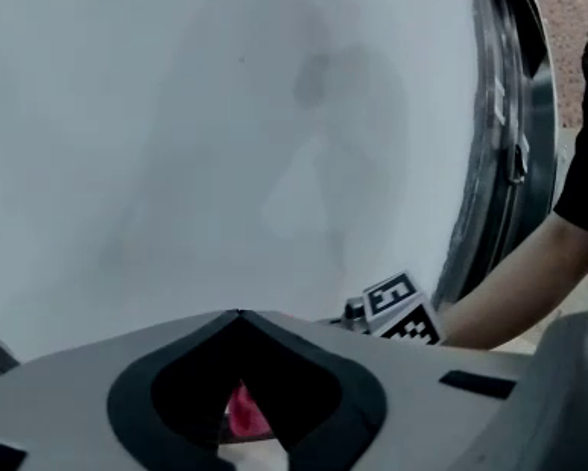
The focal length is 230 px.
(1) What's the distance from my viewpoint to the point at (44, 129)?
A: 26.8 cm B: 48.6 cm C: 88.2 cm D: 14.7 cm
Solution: D
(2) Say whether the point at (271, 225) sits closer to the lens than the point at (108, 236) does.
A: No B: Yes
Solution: A
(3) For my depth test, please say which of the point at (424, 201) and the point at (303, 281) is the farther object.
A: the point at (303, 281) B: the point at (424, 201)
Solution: B
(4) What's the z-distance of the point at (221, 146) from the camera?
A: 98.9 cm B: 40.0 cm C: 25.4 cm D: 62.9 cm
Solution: C
